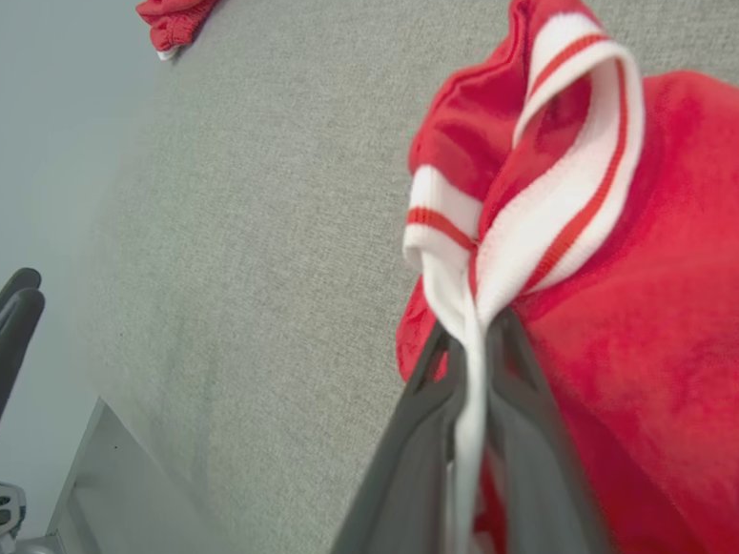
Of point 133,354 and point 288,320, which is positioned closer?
point 288,320

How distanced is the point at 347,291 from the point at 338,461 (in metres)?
0.069

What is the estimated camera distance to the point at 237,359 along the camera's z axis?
0.257 meters

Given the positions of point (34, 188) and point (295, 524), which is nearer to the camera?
point (295, 524)

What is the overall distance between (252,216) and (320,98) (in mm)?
75

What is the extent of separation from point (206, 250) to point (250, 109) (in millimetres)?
93

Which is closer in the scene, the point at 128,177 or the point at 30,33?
the point at 128,177

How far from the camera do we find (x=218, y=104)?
0.350 meters

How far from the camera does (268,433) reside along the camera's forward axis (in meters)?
0.230

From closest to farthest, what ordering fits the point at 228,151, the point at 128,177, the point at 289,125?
1. the point at 289,125
2. the point at 228,151
3. the point at 128,177

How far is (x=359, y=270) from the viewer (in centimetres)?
20.5

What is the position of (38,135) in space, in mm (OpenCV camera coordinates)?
(-551, -238, 886)

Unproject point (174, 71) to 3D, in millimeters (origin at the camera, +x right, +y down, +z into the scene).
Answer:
(-169, -181, 449)

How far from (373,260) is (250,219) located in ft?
0.343

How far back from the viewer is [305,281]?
229 mm

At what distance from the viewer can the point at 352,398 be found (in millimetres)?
193

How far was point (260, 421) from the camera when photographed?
235 millimetres

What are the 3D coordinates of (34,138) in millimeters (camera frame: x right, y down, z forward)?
(-555, -232, 884)

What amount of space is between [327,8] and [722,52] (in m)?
0.231

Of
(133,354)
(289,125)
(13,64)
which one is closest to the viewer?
(289,125)

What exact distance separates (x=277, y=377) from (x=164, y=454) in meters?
0.120

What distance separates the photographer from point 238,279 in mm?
271

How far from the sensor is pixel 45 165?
904 mm
